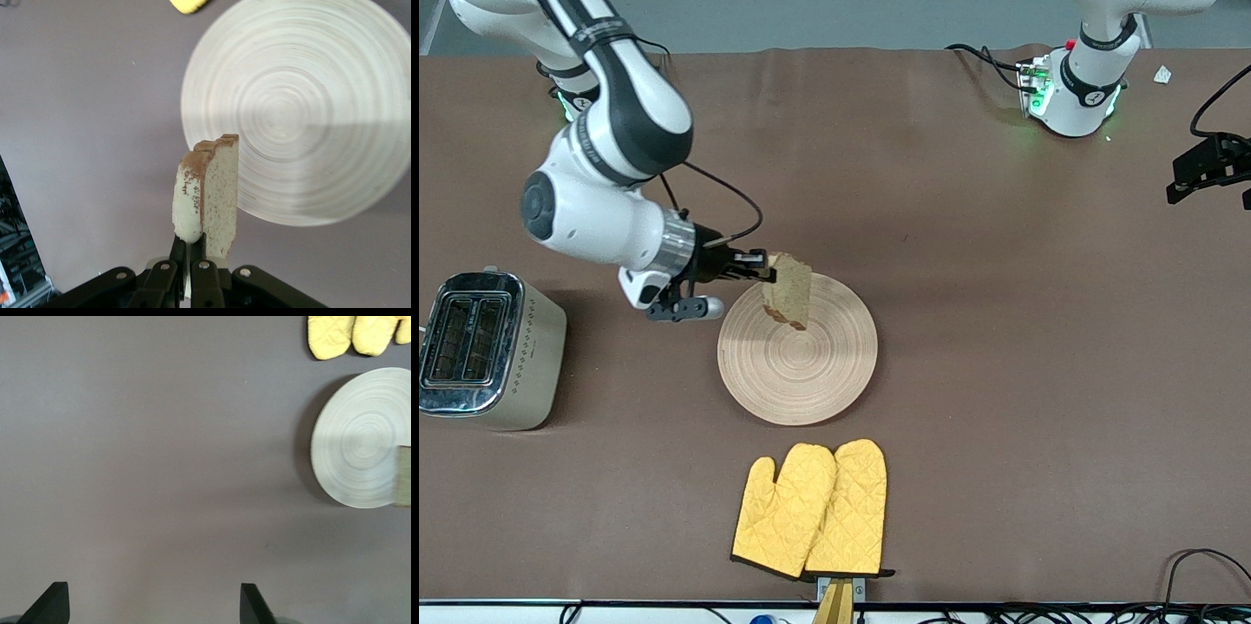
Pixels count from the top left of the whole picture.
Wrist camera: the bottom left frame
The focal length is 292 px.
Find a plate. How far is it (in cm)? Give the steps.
Location: (355, 449)
Opposite edges: (360, 374), (360, 507)
Apparent span = 507 - 374 = 133 px
Actual span ≈ 28.6 cm
Distance from the camera = focal length * actual span / apparent span = 292 * 28.6 / 133 = 62.8 cm
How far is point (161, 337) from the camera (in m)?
0.561
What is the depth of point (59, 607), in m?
0.140
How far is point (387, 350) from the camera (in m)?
0.620
